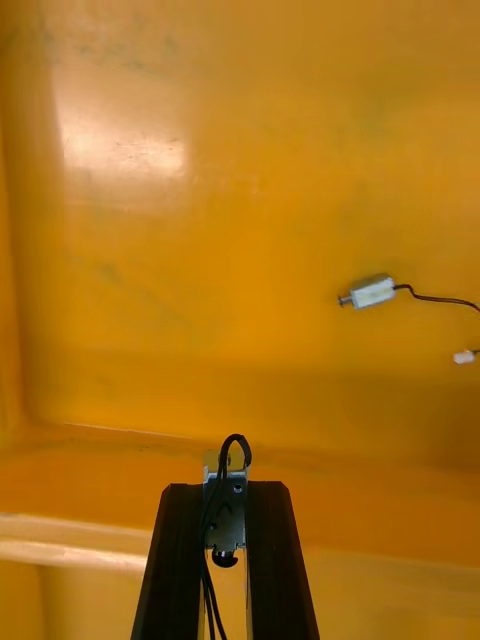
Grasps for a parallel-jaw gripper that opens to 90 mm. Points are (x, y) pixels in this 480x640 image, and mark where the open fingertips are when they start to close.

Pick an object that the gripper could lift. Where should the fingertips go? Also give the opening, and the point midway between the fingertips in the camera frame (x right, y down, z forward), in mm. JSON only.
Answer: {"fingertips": [[353, 262], [373, 321]], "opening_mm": 34, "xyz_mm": [69, -9, 205]}

